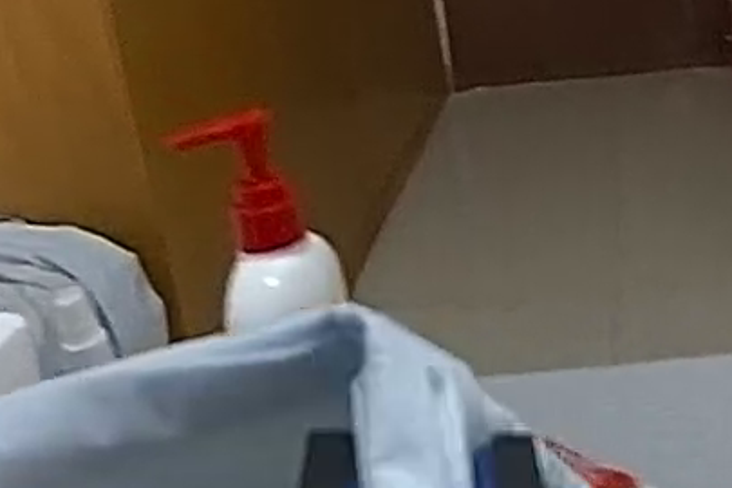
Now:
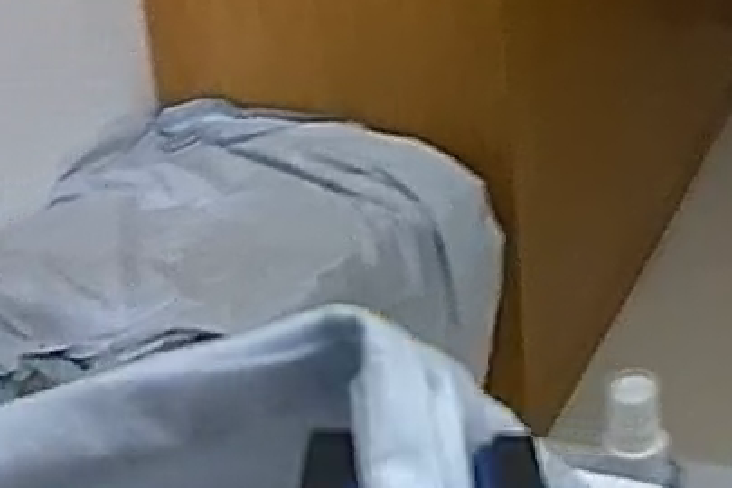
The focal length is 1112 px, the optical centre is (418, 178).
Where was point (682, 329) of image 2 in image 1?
hidden
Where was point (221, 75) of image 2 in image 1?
out of view
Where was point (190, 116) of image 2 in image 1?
out of view
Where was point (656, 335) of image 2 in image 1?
hidden
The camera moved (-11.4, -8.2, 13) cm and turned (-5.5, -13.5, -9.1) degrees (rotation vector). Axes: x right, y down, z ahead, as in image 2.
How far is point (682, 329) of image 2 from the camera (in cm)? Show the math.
In image 1: hidden, so can't triangulate
Depth by eye ≈ 203.4 cm
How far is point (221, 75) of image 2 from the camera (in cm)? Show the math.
In image 1: out of view, so can't triangulate
Depth by eye ≈ 165.2 cm
